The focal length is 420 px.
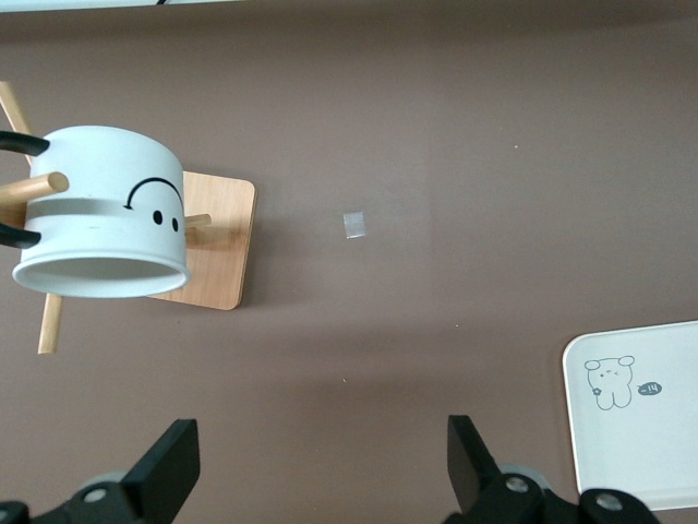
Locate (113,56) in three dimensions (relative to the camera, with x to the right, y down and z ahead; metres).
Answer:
(-0.301, -0.266, 0.529)

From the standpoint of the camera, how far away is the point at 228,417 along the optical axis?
0.528 meters

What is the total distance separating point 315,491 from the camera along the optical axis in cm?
52.4

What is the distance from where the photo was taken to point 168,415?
531 mm

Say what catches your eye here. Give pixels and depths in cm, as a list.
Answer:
- cup (104,218): 23.2 cm
- tray (656,437): 50.4 cm

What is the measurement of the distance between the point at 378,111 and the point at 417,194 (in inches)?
4.40

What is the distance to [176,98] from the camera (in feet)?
1.727

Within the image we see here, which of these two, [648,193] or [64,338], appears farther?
[64,338]

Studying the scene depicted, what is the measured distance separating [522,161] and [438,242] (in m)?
0.142

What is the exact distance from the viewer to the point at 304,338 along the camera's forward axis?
0.523m

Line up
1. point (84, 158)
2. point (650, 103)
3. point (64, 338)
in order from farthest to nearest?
point (64, 338) → point (650, 103) → point (84, 158)

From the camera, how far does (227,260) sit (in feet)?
1.698

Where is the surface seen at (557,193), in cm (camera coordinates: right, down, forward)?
(24.8, -8.8, 50.8)

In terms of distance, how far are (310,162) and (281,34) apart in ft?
0.534

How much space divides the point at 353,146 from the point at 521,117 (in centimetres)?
20.6

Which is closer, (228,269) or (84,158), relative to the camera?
(84,158)

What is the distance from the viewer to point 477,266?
51.3cm

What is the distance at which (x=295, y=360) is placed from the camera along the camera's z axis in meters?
0.524
